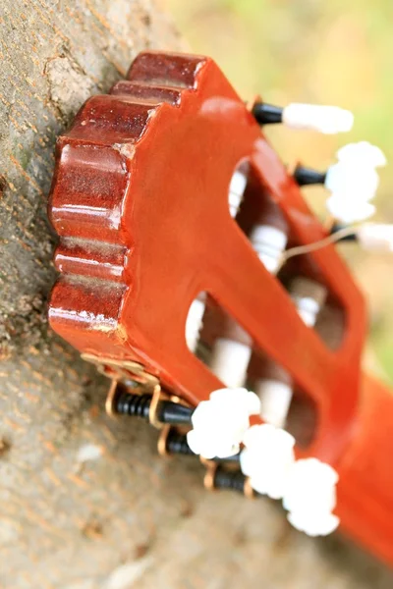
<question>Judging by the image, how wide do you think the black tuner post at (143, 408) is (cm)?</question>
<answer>Approx. 0.6 cm.</answer>
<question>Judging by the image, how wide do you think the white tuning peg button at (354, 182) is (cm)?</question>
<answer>Approx. 1.4 cm.</answer>
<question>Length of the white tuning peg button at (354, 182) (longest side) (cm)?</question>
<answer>Approx. 2.3 cm.</answer>
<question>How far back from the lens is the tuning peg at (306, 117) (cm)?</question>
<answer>Approx. 27.4 cm.</answer>
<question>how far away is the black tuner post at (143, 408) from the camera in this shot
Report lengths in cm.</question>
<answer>Approx. 26.7 cm.</answer>
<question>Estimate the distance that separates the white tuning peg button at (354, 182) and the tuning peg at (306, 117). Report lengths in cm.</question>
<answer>Approx. 2.3 cm.</answer>
